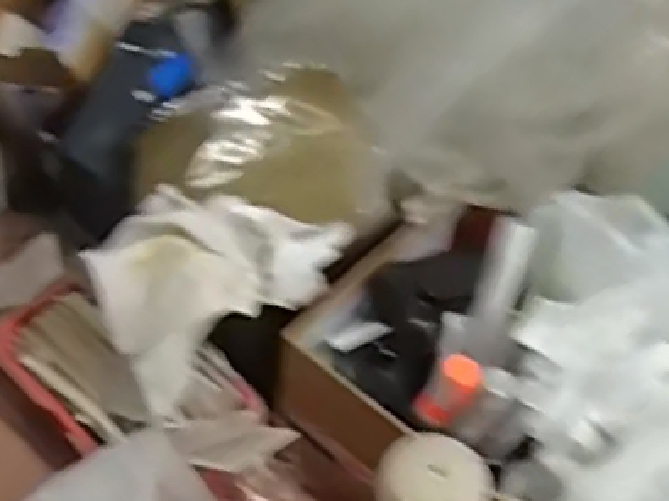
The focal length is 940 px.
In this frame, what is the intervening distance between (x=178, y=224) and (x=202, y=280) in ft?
0.11

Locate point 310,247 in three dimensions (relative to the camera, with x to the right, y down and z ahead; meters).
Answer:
(-0.014, -0.001, 0.536)

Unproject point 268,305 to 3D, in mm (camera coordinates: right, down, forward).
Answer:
(-36, 30, 508)

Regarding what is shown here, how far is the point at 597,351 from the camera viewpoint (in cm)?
46.0

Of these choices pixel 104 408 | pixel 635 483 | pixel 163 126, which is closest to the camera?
pixel 635 483

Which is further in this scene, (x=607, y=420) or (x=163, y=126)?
(x=163, y=126)

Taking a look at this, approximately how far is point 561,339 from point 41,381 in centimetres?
29.1

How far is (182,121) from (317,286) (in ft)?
0.51

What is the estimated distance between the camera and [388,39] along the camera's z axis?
21.96 inches

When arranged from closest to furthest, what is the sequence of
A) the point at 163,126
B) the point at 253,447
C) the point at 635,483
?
the point at 635,483, the point at 253,447, the point at 163,126

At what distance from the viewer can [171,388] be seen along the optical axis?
49.6 cm

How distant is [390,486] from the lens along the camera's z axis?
1.245 feet

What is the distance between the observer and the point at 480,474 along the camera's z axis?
38.0cm

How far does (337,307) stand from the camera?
1.745ft

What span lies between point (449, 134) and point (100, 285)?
21.6 cm

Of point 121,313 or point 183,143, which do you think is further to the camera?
point 183,143

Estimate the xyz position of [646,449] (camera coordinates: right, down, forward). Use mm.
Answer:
(133, 87, 425)

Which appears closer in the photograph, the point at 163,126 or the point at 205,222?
the point at 205,222

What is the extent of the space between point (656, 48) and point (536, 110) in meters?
0.06

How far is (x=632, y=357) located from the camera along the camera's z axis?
45.7cm

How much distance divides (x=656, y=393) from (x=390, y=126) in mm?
208

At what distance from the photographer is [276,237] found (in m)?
0.52

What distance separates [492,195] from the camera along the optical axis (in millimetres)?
573
